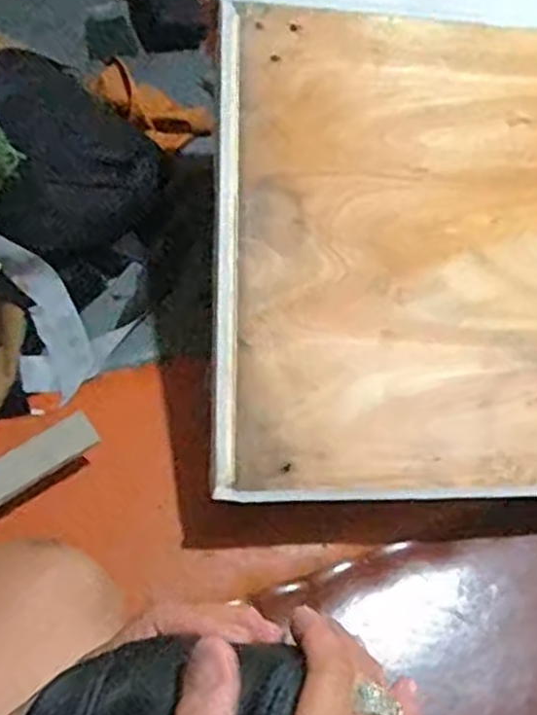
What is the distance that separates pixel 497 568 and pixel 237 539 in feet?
0.913

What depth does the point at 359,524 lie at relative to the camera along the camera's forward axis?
83.6cm

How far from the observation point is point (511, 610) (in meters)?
0.783

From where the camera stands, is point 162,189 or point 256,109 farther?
point 162,189

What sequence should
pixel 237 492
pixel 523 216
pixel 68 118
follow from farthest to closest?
1. pixel 68 118
2. pixel 523 216
3. pixel 237 492

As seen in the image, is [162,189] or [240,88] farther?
[162,189]

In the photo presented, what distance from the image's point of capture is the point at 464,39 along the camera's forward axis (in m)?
0.838

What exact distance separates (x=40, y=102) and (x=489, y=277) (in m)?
0.585

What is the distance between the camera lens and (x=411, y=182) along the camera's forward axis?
802 mm

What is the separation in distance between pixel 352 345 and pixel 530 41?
41.9 cm

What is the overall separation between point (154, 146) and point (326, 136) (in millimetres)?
323

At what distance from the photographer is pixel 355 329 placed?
768 mm

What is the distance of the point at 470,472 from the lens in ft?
2.499

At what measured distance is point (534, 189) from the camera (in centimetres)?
81.1

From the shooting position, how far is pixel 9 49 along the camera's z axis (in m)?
0.944

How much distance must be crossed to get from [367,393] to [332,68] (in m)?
0.350

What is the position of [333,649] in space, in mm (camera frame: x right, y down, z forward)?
(28, 125, 331)

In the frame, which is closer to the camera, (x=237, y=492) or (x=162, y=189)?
(x=237, y=492)

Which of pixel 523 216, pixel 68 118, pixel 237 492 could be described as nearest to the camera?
pixel 237 492

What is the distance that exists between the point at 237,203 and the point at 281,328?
13.2 centimetres

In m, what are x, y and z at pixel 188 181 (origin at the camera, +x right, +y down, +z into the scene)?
(-0.108, -0.240, 1.048)

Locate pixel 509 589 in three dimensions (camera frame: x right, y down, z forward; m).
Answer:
(0.253, 0.243, 0.795)

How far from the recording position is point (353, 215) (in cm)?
78.7
